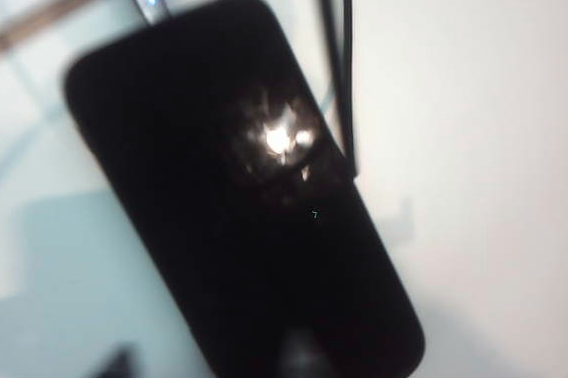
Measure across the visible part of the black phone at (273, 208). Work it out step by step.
Physical span ≈ 7.9 cm
Edge pixels: (157, 266), (350, 171)
Span in pixels = √((350 − 157)² + (266 − 171)²) = 215 px
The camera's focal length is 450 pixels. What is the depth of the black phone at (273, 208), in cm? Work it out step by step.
Distance = focal length × physical span / span in pixels = 450 × 7.9 / 215 = 16.5 cm
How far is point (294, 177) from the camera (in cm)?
16.6
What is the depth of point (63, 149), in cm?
14.8
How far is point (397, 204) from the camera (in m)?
0.195
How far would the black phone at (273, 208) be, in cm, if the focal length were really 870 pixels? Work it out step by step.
Distance = focal length × physical span / span in pixels = 870 × 7.9 / 215 = 32.0 cm
